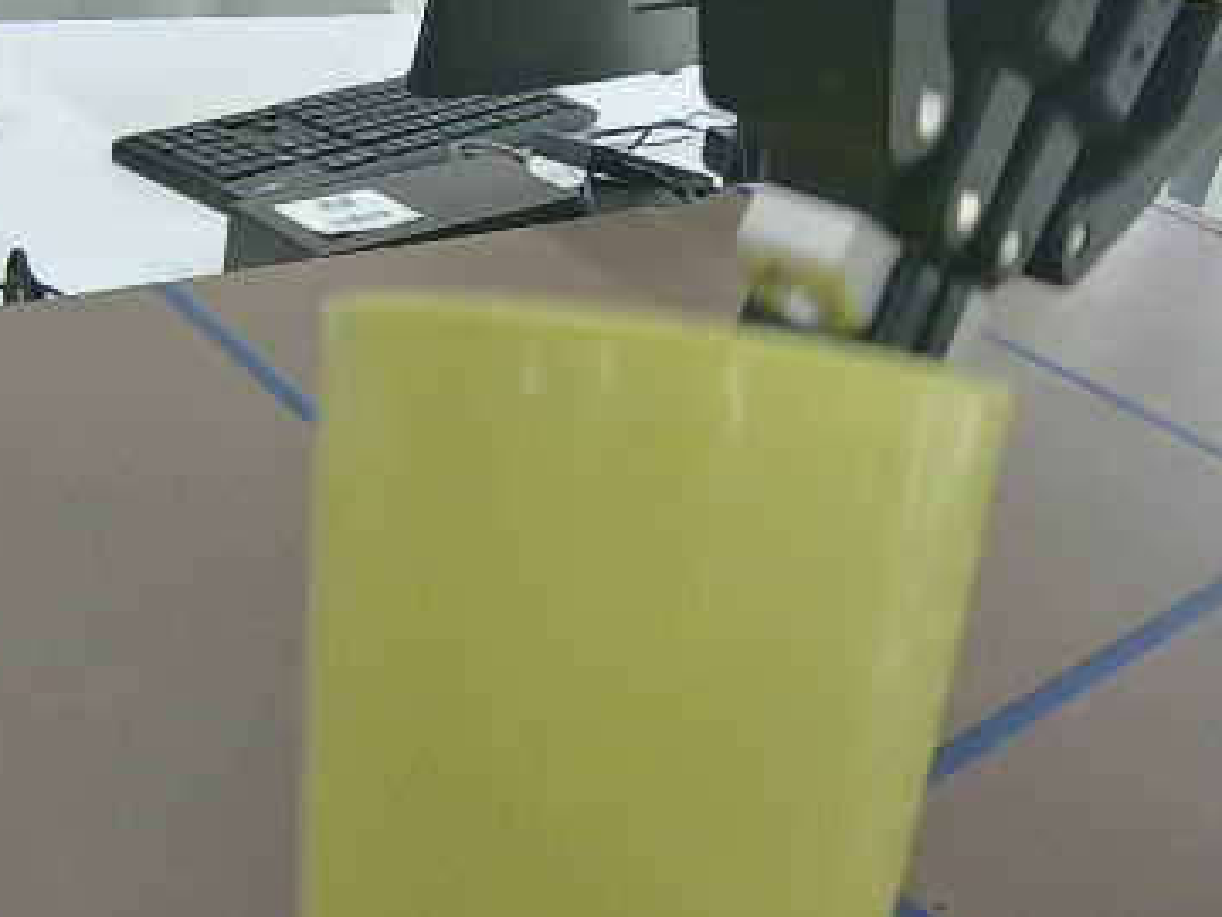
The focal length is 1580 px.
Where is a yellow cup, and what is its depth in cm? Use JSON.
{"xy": [643, 562], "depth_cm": 15.0}
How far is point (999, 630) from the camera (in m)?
0.593
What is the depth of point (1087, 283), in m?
0.965
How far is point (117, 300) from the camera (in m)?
0.687
